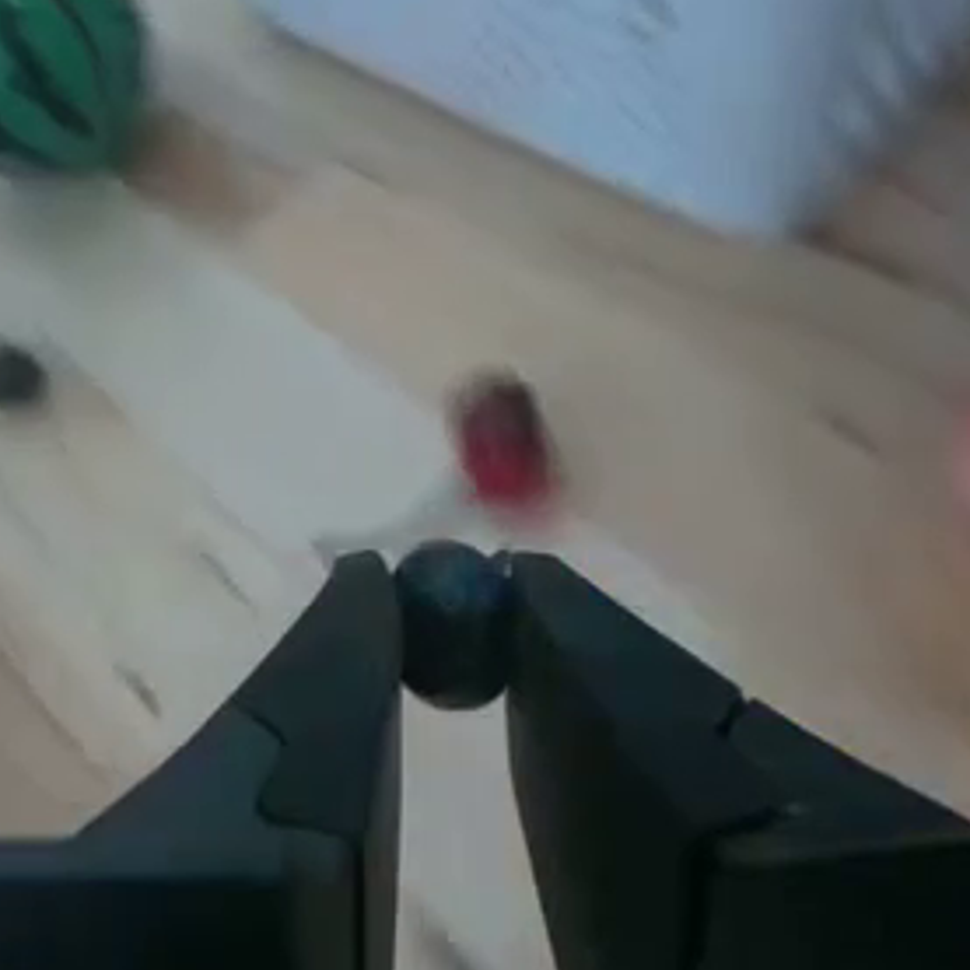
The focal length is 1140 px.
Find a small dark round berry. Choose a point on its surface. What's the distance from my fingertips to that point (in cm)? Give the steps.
Where the fingertips would meet: pixel (453, 598), depth ~ 10.9 cm
Small dark round berry: pixel (456, 593), depth ~ 9.9 cm
Forward = object depth - fingertip depth = 9.9 - 10.9 = -1.0 cm
Right of the fingertips ~ -0.1 cm
Down from the fingertips ~ -0.2 cm
Distance = sqrt(forward**2 + right**2 + down**2) = sqrt((-1.0)**2 + (-0.1)**2 + (-0.2)**2) = 1.0 cm
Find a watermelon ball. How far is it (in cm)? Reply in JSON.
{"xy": [22, 26], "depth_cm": 26.6}
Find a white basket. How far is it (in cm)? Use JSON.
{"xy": [691, 29], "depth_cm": 20.3}
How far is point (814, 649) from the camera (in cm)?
19.3
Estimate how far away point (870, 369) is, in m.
0.218
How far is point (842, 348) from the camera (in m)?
0.222
